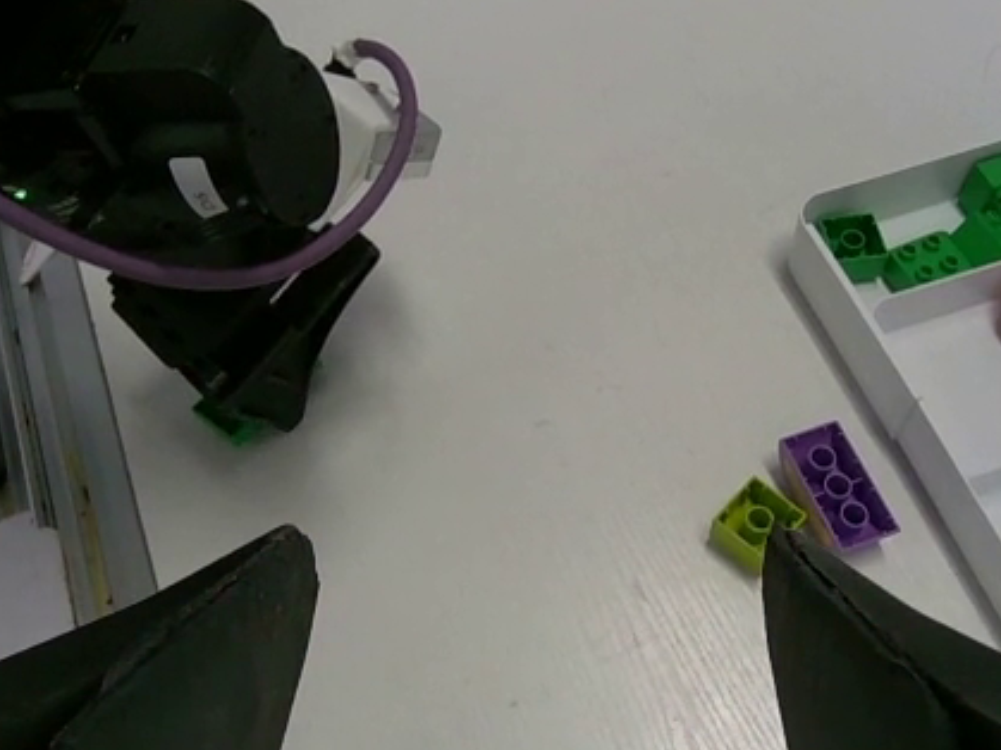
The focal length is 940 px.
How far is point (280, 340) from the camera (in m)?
0.418
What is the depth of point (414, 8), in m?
0.654
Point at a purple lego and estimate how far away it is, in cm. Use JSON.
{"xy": [827, 478], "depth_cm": 44.7}
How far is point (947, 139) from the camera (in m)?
0.583
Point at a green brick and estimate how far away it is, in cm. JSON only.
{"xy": [744, 529], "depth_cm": 44.0}
